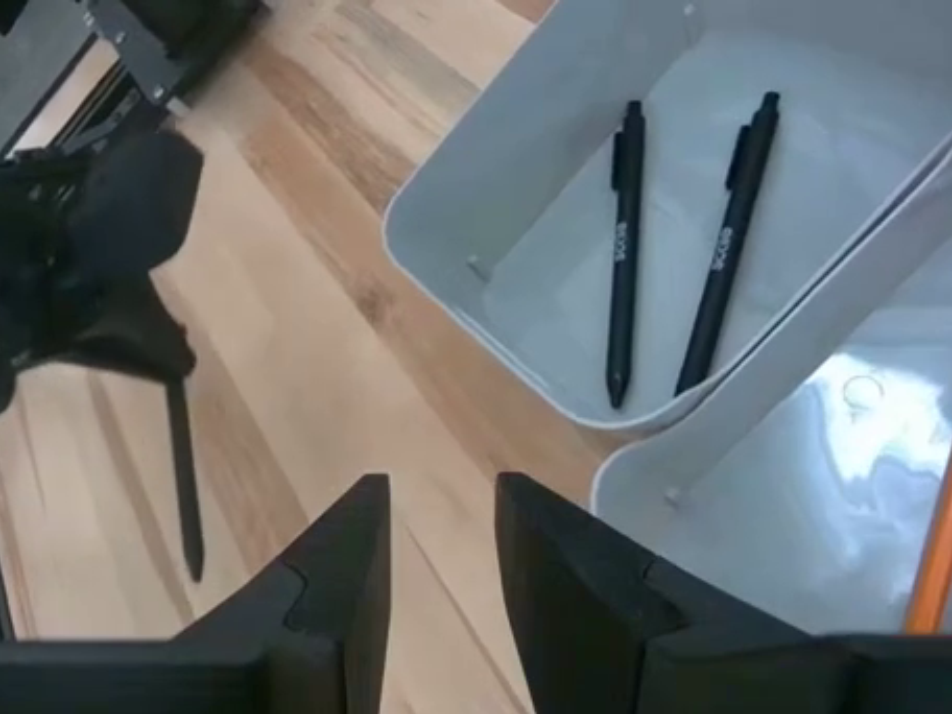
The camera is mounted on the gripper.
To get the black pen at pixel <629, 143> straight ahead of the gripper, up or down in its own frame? up
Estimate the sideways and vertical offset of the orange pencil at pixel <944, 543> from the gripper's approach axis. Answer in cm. 16.6 to the right, 6.6 down
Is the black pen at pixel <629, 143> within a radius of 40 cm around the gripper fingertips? Yes
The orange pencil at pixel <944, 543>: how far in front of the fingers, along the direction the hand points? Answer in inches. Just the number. 3.3
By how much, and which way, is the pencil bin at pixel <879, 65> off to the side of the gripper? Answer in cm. 18.5 to the right
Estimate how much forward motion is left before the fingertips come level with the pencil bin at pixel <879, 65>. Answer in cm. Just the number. 19.2
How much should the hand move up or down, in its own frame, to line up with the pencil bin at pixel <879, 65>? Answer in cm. 7.8 up
